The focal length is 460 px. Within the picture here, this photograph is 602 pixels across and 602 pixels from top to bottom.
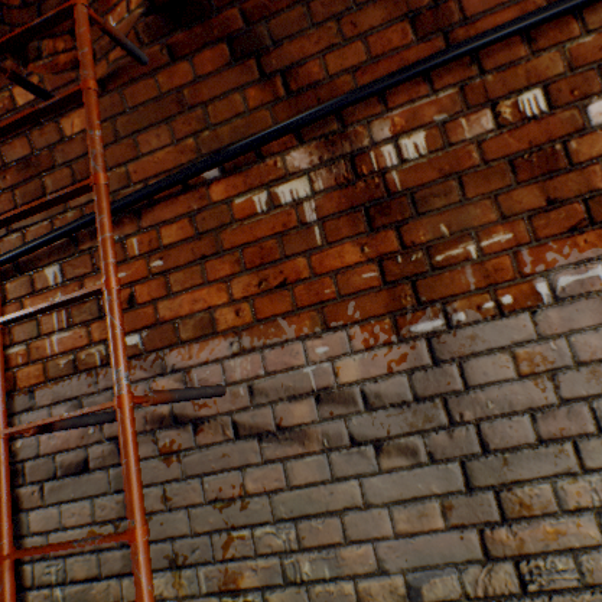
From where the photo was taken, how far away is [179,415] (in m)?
1.71

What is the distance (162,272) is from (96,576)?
112 centimetres

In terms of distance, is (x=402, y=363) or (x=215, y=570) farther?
(x=215, y=570)

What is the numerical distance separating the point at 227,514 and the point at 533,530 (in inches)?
37.6

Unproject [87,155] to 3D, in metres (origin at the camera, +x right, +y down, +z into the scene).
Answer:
(-0.85, -0.59, 1.90)

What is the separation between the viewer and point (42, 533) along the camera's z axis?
189 centimetres

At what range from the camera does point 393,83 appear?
1424 mm

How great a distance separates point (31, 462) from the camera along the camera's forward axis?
6.39 feet

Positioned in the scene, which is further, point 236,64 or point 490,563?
point 236,64

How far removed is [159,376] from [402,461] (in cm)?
92

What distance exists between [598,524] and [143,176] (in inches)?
73.7

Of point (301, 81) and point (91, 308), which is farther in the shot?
point (91, 308)

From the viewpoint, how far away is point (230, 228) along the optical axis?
169 cm

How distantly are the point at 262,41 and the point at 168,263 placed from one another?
2.87 ft

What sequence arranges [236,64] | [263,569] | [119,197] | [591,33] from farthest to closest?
[119,197] → [236,64] → [263,569] → [591,33]

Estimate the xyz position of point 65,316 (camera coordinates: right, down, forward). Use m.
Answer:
(-0.93, 0.06, 1.94)

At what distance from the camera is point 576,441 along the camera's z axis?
123cm

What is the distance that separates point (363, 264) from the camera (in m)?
1.50

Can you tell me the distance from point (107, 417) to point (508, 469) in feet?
4.39

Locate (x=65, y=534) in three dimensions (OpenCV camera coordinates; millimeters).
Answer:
(-868, 866, 1849)

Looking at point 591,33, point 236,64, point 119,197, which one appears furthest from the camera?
point 119,197

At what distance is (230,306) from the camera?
5.49ft

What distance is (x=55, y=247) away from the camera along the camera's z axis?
6.48 ft
